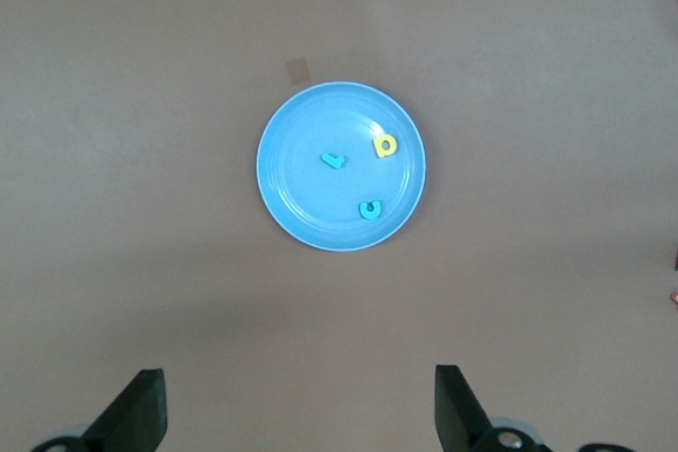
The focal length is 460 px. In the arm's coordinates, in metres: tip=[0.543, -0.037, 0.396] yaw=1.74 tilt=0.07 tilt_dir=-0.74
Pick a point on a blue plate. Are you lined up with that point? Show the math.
Blue plate: at (340, 185)
Spot straight below the gripper: (343, 212)
Offset right in the image: about -0.002 m
Offset up in the image: about 0.033 m
Image right, in the arm's axes = (cos(yaw), sin(yaw)) = (cos(1.74), sin(1.74)) = (-0.168, 0.986)
Image up, in the arm's axes = (-sin(yaw), cos(yaw)) = (-0.986, -0.168)
Move = offset right * image right + offset up * image up = -0.002 * (-0.168, 0.986) + 0.033 * (-0.986, -0.168) = (-0.032, -0.008) m
Target = tip + move = (0.543, -0.037) + (-0.032, -0.008) = (0.511, -0.045) m
Length of the move = sqrt((-0.032)^2 + (-0.008)^2) = 0.033 m
Lined up (within 0.02 m)? 0.033 >= 0.02, so no
